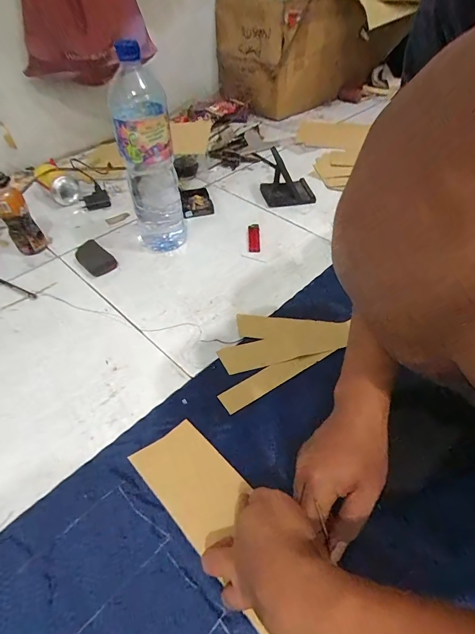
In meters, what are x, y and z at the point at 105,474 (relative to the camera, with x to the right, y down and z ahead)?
(-0.151, 0.179, 0.399)

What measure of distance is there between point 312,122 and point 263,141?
0.283 metres

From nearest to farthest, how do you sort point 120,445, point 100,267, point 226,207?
point 120,445, point 100,267, point 226,207

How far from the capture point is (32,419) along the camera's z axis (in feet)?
1.466

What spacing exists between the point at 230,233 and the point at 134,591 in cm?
59.6

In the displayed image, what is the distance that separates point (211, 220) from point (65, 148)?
58.8 centimetres

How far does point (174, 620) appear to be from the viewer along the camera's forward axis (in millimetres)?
313

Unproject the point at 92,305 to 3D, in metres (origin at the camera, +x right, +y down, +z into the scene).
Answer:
(-0.241, -0.018, 0.579)

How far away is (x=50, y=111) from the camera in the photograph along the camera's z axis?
37.13 inches

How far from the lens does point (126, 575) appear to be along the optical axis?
1.099 feet

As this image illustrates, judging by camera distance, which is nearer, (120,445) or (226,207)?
(120,445)

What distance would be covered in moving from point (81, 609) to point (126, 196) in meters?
0.770

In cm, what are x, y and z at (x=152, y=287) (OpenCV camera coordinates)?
(-15.0, -5.3, 61.6)

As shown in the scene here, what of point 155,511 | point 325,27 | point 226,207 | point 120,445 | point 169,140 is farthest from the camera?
point 325,27

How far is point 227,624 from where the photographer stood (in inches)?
12.19

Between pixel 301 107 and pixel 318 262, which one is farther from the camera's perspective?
pixel 301 107

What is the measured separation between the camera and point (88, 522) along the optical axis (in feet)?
1.204

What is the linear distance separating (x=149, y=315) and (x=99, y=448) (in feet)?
0.721

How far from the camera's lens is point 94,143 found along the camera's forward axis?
1.077m

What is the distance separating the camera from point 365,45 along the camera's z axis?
1.234 meters

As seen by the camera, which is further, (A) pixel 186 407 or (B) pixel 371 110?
(B) pixel 371 110

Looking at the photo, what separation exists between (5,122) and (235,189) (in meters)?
0.591

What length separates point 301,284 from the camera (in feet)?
2.042
